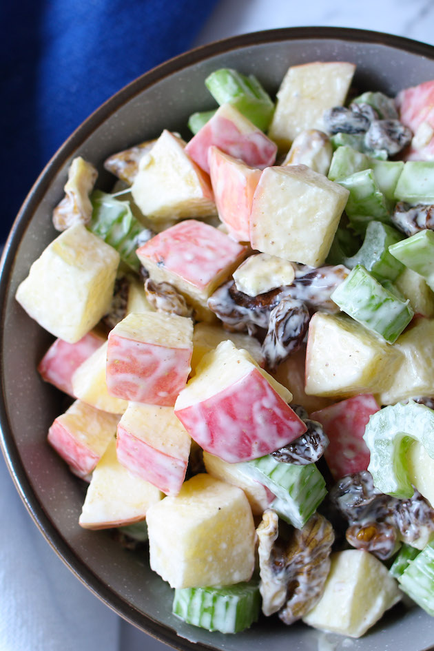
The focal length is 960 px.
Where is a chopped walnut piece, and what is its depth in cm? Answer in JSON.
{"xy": [293, 565], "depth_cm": 19.5}
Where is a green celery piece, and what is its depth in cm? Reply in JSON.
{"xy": [219, 606], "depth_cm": 19.4}
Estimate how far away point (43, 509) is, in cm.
20.2
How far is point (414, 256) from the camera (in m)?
0.188
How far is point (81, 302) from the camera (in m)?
0.203
